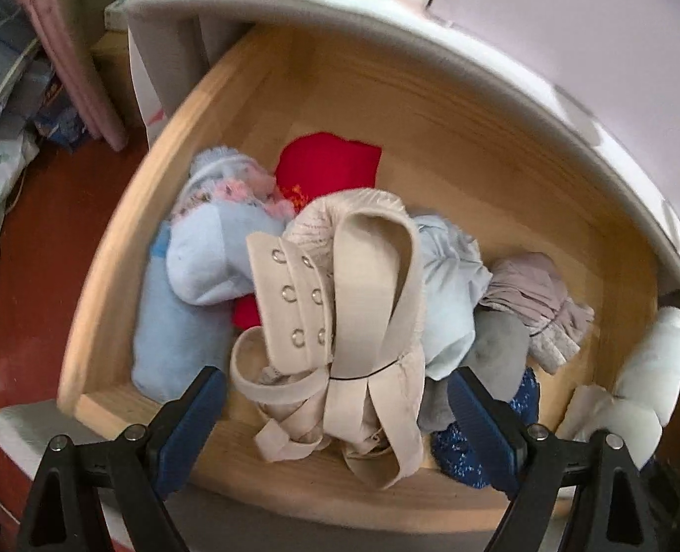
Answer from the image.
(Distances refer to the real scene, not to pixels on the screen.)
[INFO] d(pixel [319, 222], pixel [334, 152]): 0.065 meters
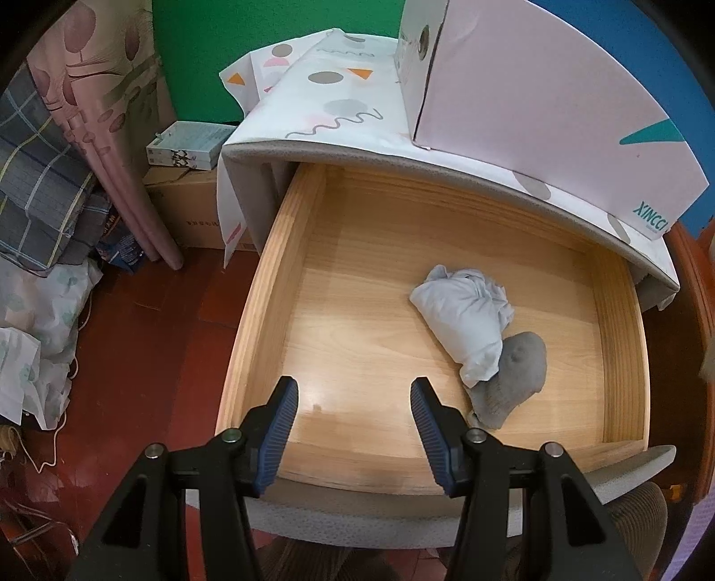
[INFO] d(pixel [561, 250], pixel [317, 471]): 0.392 meters
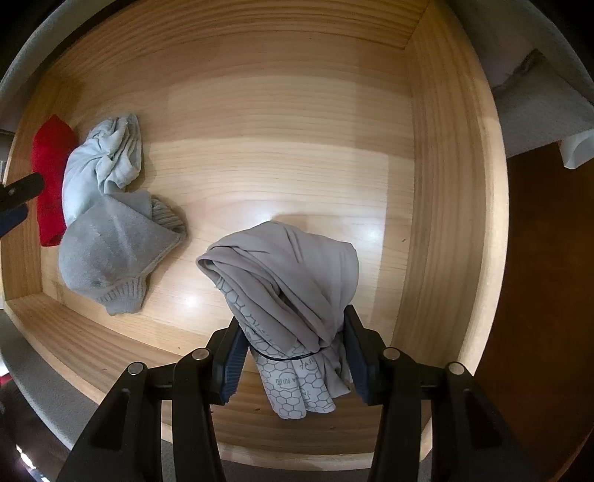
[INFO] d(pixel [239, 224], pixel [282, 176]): 0.045 meters
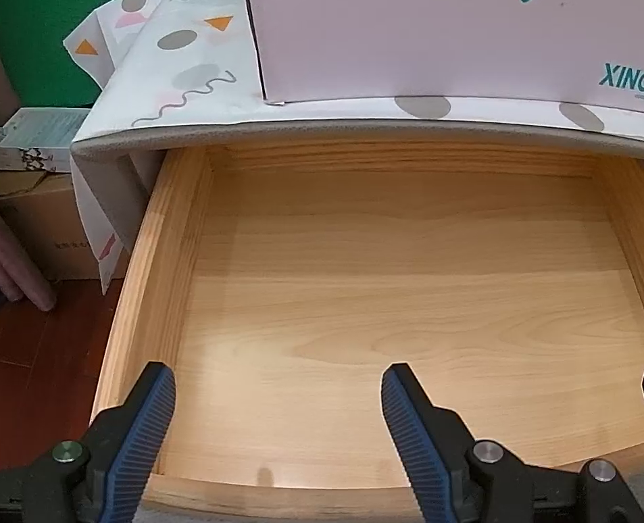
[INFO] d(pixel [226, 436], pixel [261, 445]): 0.023 meters
